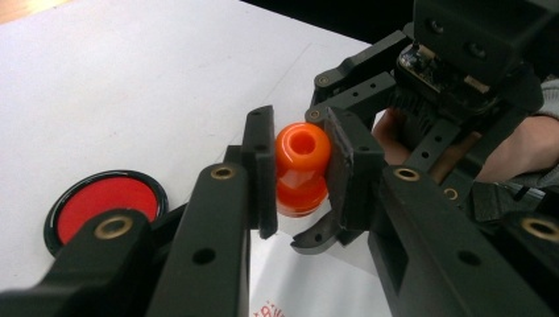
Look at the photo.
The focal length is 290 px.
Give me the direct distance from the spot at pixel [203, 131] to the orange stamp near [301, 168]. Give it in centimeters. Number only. 17.7
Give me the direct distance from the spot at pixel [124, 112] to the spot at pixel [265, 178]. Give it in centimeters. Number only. 22.2
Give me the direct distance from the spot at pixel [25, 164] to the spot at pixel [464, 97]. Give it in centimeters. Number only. 27.4
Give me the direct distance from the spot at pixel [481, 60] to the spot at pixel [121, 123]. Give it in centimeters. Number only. 25.3
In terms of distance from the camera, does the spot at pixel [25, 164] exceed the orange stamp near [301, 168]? yes
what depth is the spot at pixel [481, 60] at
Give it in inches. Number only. 4.8
